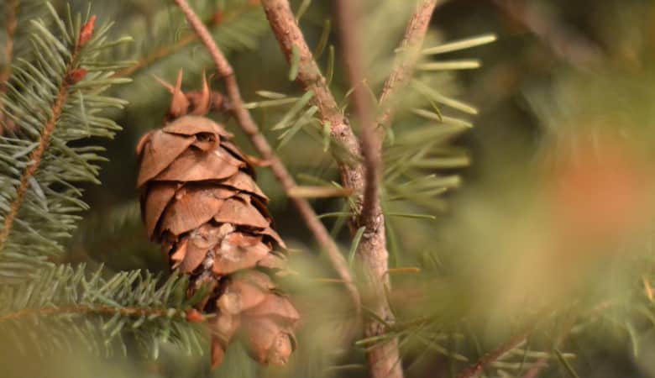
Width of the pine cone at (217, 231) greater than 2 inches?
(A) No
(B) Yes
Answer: A
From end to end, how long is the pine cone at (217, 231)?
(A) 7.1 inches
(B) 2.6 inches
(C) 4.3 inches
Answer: B
